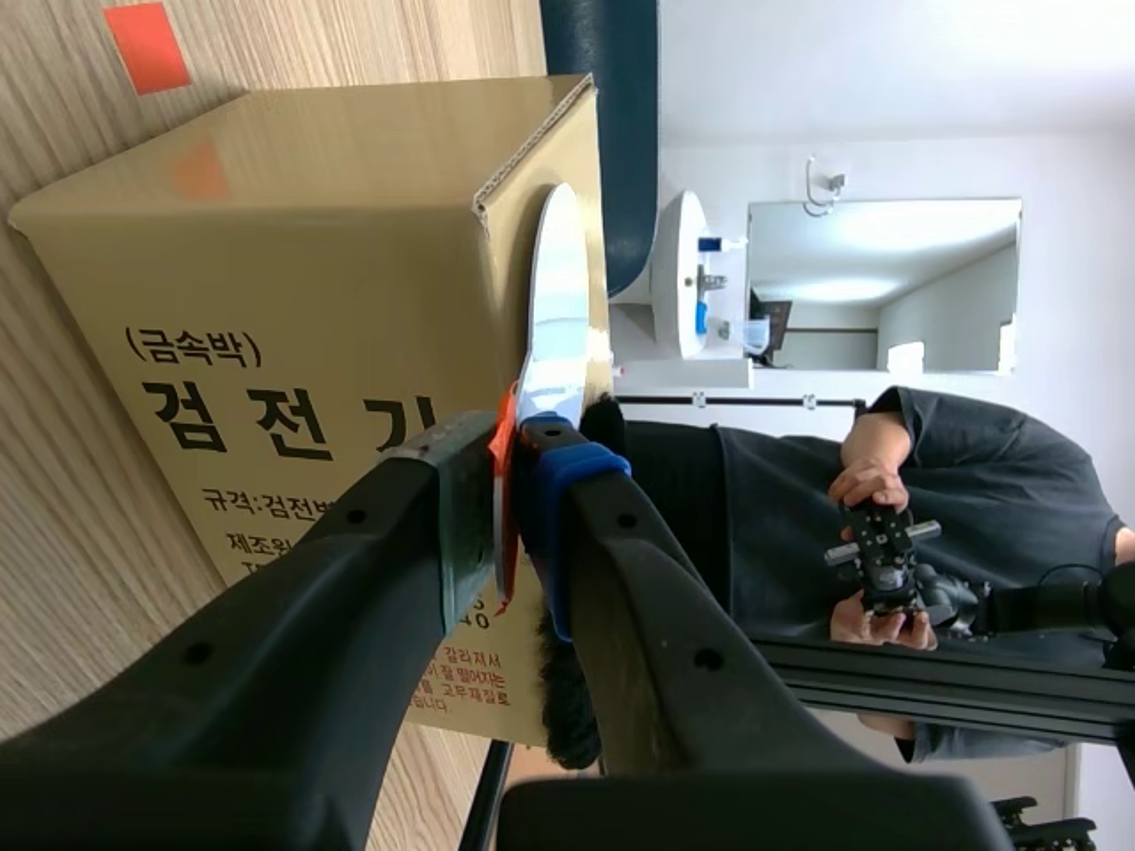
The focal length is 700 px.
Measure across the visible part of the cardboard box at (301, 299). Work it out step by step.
Physical span ≈ 13.1 cm
Endpoints: (118, 396), (596, 146)
Span in pixels = √((596 - 118)² + (396 - 146)²) = 539 px
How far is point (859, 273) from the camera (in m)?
3.18
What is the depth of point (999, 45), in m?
1.95
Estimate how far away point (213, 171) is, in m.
0.14
